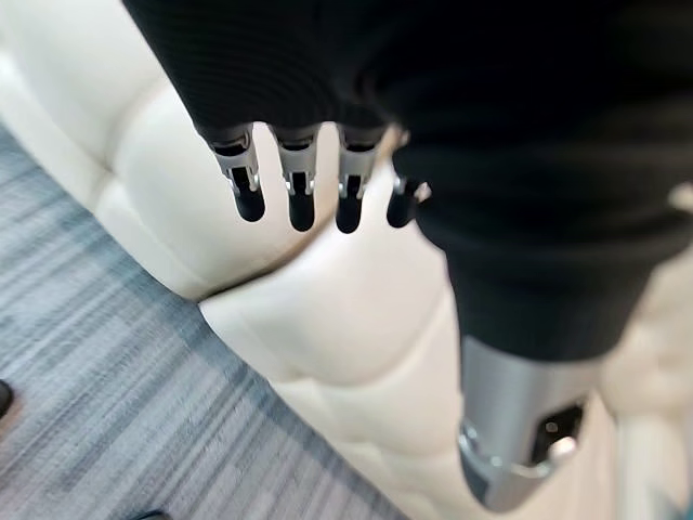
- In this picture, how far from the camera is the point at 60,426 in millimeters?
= 521
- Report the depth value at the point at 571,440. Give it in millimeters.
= 72
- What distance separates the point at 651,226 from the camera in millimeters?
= 51
